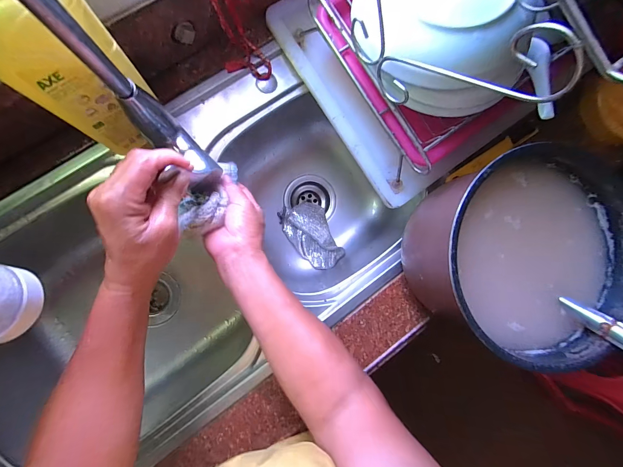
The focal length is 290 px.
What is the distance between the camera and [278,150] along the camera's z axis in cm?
58.6

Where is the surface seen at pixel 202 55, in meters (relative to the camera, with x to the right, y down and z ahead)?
(-0.152, -0.249, 0.405)

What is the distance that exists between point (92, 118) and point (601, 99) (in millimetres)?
733

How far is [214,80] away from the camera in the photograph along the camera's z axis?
1.331ft

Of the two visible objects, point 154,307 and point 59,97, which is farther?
point 154,307

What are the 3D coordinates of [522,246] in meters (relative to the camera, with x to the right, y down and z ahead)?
(0.236, 0.014, 0.324)

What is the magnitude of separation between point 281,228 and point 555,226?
42.5 cm

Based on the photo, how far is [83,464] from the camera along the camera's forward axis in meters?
0.234

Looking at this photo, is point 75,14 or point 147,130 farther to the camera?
point 147,130

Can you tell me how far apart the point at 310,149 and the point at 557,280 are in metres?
0.448

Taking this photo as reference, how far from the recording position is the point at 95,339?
0.245m

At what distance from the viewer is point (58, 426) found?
0.770ft

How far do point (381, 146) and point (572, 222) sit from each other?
0.247 m

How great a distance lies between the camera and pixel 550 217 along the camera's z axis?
13.21 inches

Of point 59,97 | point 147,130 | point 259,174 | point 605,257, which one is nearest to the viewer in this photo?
point 59,97

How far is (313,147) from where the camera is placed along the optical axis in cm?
59.3

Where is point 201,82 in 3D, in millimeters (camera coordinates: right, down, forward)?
(-154, -212, 406)

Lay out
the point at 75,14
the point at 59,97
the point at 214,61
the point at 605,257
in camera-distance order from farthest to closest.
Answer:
the point at 214,61, the point at 605,257, the point at 59,97, the point at 75,14

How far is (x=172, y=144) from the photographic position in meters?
0.327

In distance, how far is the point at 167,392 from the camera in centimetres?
51.8

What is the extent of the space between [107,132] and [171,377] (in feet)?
1.463

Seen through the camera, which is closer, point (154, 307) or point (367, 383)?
point (367, 383)

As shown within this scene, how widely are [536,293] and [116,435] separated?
44.0cm
